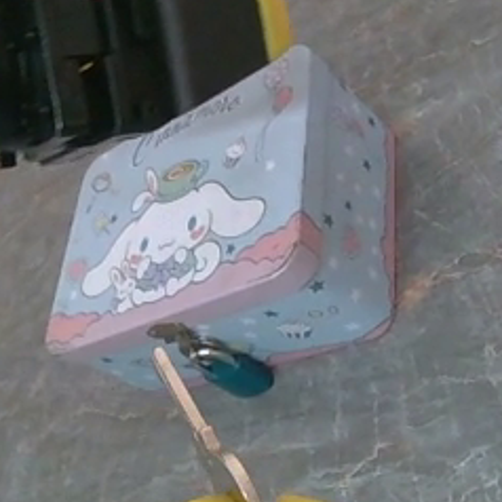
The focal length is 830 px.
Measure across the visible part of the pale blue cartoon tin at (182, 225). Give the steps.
Physical size ≈ 18.2 cm
Opposite edges: (68, 247), (393, 185)
Size in pixels = √((393 - 68)² + (247 - 185)²) = 331 px
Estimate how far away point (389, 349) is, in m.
0.375
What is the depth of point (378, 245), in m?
0.387
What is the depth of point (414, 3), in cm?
47.9
